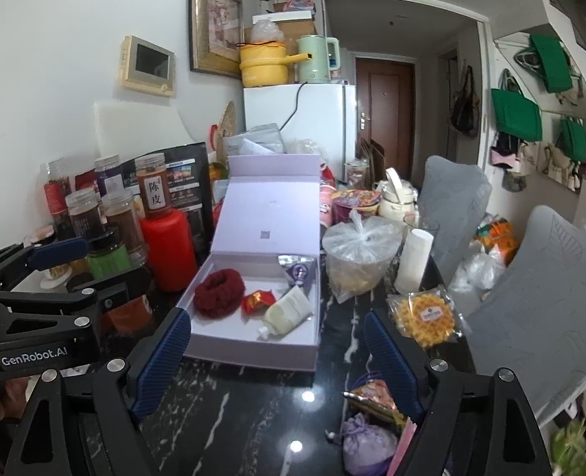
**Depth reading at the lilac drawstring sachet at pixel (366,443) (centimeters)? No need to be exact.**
20 cm

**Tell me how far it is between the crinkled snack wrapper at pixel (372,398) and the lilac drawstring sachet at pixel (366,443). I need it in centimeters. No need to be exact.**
5 cm

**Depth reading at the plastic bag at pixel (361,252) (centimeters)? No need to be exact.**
44 cm

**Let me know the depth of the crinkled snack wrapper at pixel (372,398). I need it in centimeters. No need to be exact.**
24 cm

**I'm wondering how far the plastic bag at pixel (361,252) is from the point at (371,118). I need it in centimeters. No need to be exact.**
375 cm

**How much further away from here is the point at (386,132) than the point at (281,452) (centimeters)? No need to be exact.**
335 cm

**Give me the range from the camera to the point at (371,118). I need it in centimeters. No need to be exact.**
354 cm

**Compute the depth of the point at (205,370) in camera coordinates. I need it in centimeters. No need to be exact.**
33 cm

